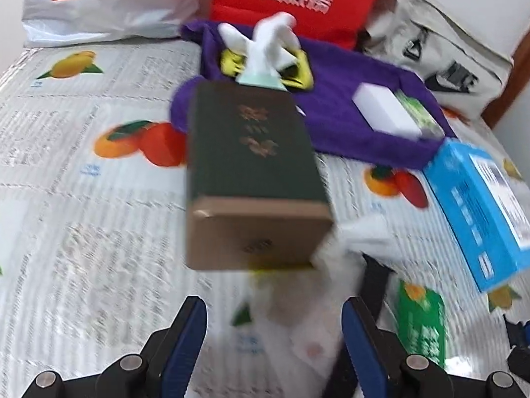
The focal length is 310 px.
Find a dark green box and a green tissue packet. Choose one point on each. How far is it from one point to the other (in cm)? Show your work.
Dark green box: pixel (250, 158), depth ≈ 16.6 cm
Green tissue packet: pixel (424, 327), depth ≈ 19.6 cm
Difference in the image plane ≈ 16.7 cm
Depth difference = 19.6 − 16.6 = 3.0 cm
Total distance = √(difference in the image plane² + depth difference²) = √(16.7² + 3.0²) = 17.0 cm
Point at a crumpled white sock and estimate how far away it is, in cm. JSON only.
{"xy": [330, 306], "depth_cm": 19.8}
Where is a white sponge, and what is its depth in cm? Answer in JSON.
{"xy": [384, 107], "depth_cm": 31.3}
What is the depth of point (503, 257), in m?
0.221
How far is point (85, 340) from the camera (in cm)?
13.9
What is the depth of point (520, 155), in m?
0.580
